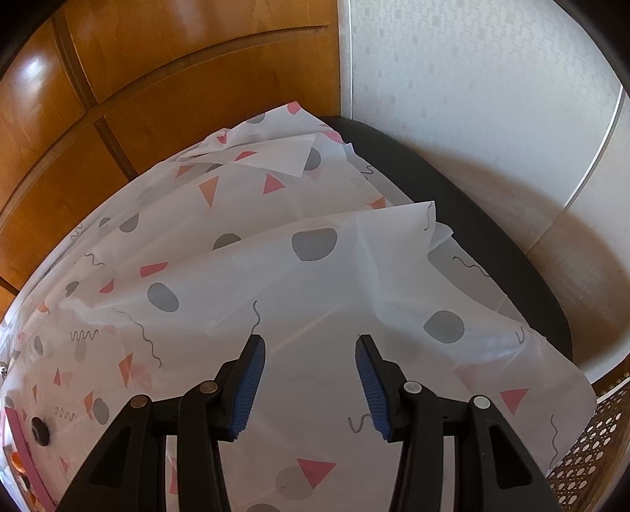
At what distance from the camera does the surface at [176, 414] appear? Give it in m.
0.060 m
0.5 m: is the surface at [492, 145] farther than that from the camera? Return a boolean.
false
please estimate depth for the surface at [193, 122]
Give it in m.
0.288 m
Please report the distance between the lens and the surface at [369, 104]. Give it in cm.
35.6 cm
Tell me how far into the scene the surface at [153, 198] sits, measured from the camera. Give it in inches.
10.8 in
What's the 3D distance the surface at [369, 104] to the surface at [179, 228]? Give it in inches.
14.0 in
